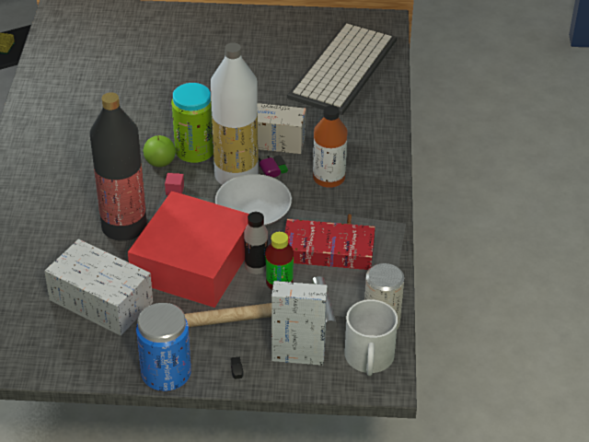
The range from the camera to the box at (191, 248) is 2.40 m.
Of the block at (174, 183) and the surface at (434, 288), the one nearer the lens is the block at (174, 183).
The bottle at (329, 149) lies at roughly 2.57 m from the camera.
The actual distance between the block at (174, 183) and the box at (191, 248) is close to 0.24 m.
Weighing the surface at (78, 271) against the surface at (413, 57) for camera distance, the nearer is the surface at (78, 271).
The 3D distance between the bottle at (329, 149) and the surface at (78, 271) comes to 0.55 m.
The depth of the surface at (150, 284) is 2.37 m.
